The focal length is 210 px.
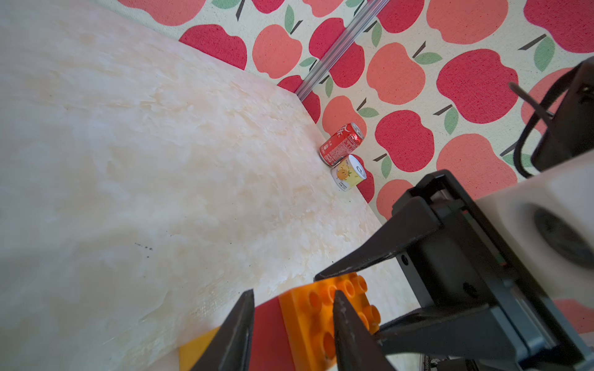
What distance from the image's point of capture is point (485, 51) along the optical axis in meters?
0.530

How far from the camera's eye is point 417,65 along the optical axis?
615mm

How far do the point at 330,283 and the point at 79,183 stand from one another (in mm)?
217

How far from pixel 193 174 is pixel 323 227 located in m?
0.250

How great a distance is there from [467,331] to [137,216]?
0.246 meters

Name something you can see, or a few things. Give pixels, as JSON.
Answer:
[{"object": "red brick", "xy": [268, 337]}]

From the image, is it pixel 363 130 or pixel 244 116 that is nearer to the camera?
pixel 244 116

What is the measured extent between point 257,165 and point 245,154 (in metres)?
0.028

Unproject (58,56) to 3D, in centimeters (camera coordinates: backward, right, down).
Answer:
(-22.2, -25.2, -12.6)

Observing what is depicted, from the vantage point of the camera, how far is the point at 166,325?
0.540 feet

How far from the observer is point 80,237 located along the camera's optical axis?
158 millimetres

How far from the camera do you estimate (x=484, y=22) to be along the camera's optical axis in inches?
20.81

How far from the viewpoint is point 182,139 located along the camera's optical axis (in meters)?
0.279

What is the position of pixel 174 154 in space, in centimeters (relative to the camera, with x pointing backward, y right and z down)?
(-25.7, -14.7, -3.1)

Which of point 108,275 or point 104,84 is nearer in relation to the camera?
point 108,275

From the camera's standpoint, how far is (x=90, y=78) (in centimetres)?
23.5

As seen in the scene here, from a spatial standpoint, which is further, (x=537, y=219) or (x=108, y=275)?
(x=108, y=275)

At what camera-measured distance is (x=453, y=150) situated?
1.901 feet
